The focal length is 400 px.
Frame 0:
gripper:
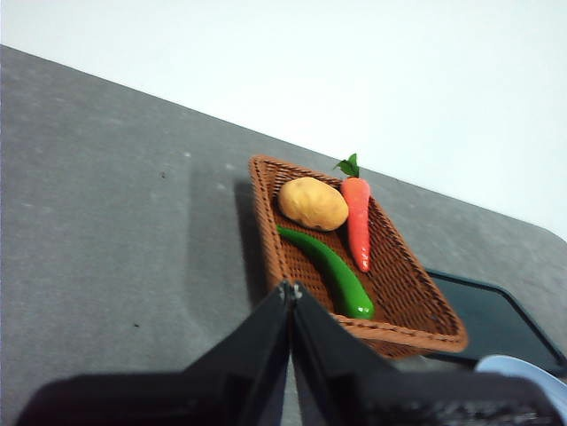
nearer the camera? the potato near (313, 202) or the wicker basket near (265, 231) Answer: wicker basket
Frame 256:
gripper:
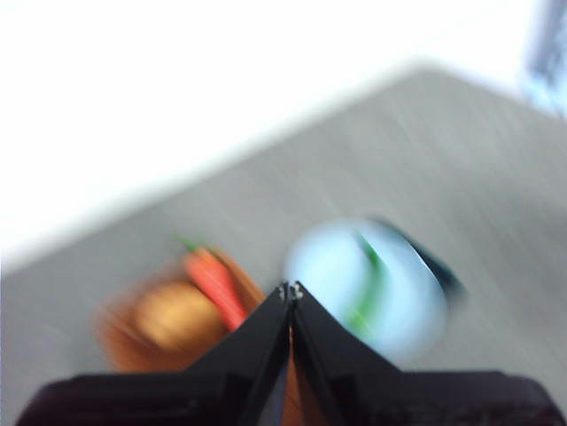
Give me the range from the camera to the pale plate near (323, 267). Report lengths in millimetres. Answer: 623
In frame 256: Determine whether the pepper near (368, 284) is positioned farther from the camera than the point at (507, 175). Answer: no
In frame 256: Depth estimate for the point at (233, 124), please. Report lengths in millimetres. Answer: 836
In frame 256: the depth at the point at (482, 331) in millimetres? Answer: 532
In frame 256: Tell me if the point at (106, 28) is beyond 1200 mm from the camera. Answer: no
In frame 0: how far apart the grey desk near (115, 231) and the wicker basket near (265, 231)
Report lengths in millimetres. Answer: 140
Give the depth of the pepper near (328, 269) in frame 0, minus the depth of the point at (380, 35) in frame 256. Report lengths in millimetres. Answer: -538
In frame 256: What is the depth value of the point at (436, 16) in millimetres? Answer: 1029
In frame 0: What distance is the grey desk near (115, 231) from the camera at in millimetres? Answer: 379
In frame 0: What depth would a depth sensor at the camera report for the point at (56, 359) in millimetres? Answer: 258
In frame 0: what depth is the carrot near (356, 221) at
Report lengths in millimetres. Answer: 508
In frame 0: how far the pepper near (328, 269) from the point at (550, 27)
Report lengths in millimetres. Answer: 735
